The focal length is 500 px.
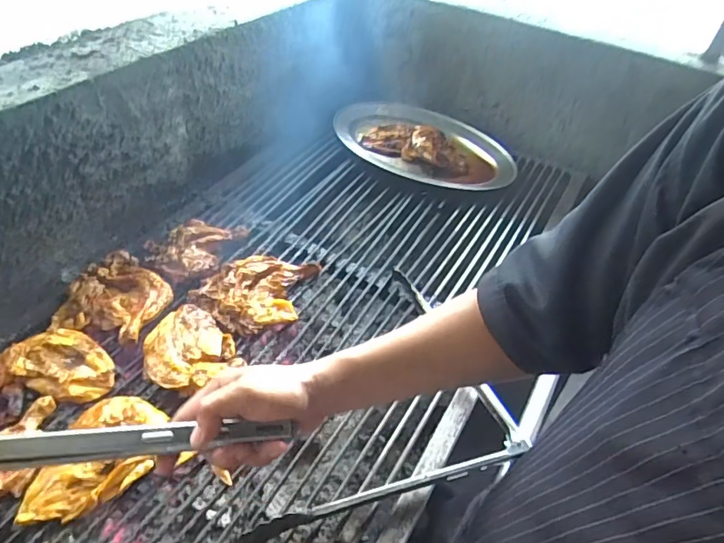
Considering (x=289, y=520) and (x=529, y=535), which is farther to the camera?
(x=289, y=520)

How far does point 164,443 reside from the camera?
1.355 ft

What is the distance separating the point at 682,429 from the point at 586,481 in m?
0.08

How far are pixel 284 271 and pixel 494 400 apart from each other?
345 millimetres

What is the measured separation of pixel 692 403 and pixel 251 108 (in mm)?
837

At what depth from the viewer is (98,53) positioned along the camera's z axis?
68.7 centimetres

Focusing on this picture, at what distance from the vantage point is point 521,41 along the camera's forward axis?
87.6cm

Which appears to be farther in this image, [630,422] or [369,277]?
[369,277]

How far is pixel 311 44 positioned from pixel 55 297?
61.3 cm

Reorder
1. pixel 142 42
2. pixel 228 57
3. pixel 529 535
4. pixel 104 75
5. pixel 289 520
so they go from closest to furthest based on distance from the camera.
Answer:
pixel 529 535, pixel 289 520, pixel 104 75, pixel 142 42, pixel 228 57

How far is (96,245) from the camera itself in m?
0.75

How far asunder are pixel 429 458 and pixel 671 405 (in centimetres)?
36.7

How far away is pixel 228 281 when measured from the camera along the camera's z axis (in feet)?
2.33

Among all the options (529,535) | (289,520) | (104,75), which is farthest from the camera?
(104,75)

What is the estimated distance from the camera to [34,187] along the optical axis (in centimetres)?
62.0

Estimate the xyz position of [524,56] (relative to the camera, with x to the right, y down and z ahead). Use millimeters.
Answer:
(289, -383, 884)

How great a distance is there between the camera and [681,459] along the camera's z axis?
21.9 cm

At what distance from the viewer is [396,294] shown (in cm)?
74.3

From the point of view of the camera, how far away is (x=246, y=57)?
2.808 ft

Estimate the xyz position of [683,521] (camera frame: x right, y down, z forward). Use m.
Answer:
(0.139, 0.108, 0.214)

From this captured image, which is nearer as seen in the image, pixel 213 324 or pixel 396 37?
pixel 213 324

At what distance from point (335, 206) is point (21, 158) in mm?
454

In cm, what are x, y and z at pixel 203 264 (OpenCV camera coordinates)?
(-23.5, -1.0, 73.8)
